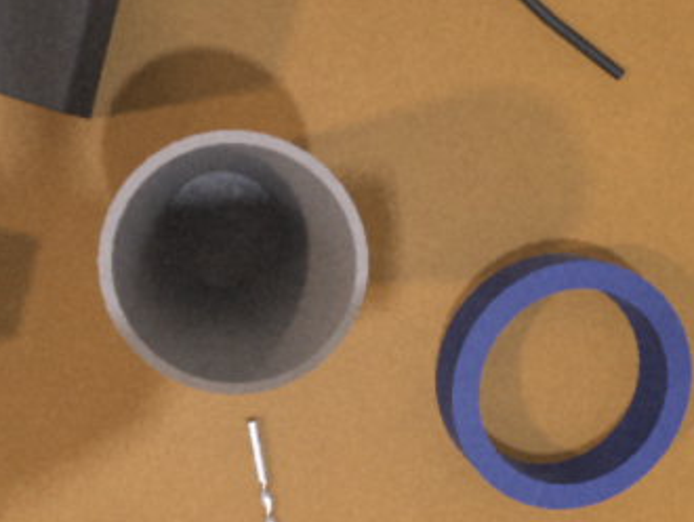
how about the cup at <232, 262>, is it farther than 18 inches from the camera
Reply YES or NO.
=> NO
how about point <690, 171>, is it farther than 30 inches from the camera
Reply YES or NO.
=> NO
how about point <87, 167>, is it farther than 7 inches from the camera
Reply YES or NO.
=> YES
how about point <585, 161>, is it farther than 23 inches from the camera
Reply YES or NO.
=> NO
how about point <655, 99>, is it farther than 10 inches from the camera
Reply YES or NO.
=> YES
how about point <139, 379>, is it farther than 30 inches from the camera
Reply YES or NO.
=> NO
